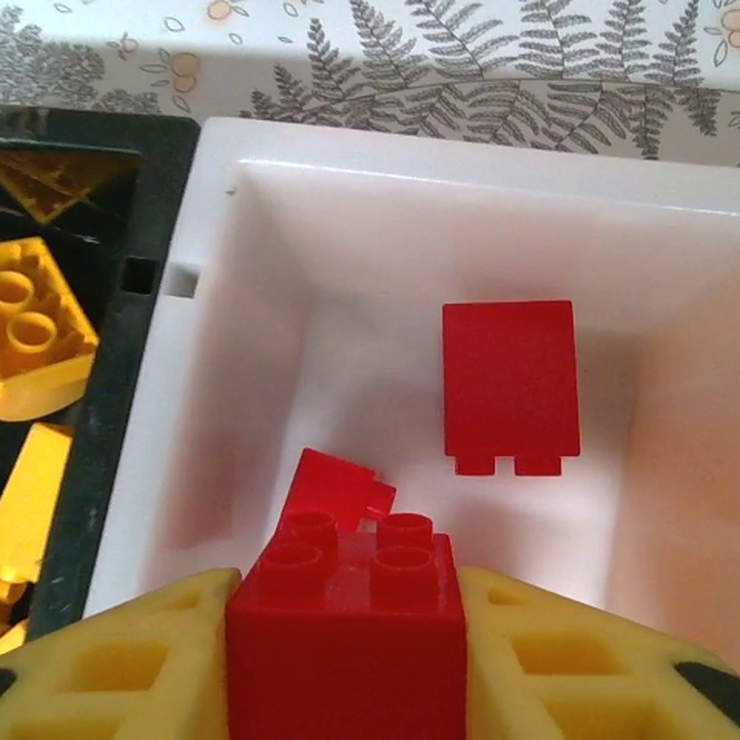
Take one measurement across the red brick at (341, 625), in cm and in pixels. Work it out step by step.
Actual size ≈ 2.9 cm
Opposite edges: (225, 625), (464, 625)
Size in the image = 464 - 225 = 239 px
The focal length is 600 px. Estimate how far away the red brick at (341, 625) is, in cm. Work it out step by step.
Depth = focal length · actual size / size in the image = 600 · 2.9 / 239 = 7.3 cm
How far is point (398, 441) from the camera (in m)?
0.18
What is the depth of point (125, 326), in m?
0.12
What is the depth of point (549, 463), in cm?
14.6
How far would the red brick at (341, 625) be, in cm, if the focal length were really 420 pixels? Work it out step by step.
Depth = focal length · actual size / size in the image = 420 · 2.9 / 239 = 5.1 cm
